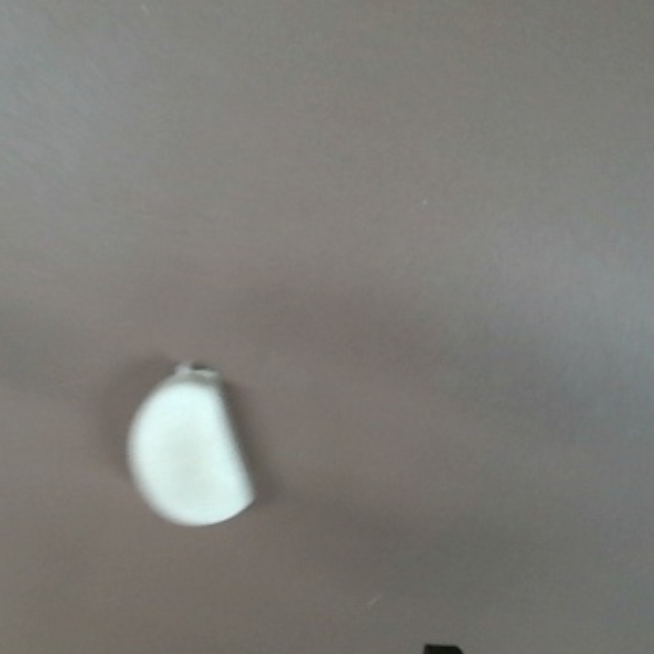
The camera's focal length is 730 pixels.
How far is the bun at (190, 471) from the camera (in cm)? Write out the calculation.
Physical size ≈ 6.6 cm
Edge pixels: (161, 381), (207, 524)
Size in pixels = √((207 - 161)² + (524 - 381)²) = 150 px
Depth = focal length · physical size / size in pixels = 730 · 6.6 / 150 = 32.1 cm
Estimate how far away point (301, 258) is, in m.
0.32
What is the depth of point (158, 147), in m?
0.30
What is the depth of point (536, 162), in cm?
31.1
